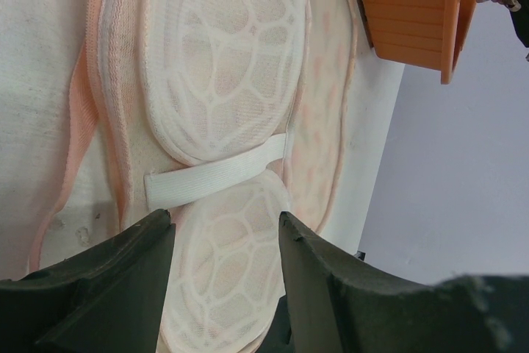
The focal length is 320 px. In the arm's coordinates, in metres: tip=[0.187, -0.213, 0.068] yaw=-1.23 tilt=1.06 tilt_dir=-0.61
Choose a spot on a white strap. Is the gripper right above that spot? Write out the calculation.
White strap: at (178, 187)
Going straight down, the gripper lands at: (151, 193)
Offset right in the picture: about 0.016 m
Offset up in the picture: about 0.000 m
Picture right, in the arm's axes = (cos(yaw), sin(yaw)) = (cos(-1.23), sin(-1.23)) = (0.334, -0.942)
Picture up, in the arm's axes = (-sin(yaw), cos(yaw)) = (0.942, 0.334)
Move = offset right * picture right + offset up * picture up = 0.016 * (0.334, -0.942) + 0.000 * (0.942, 0.334) = (0.005, -0.015) m
New position = tip + move = (0.187, -0.213) + (0.005, -0.015) = (0.192, -0.228) m
Distance to move = sqrt(0.005^2 + (-0.015)^2) = 0.016 m
Lined up (within 0.02 m)? 0.016 < 0.02, so yes
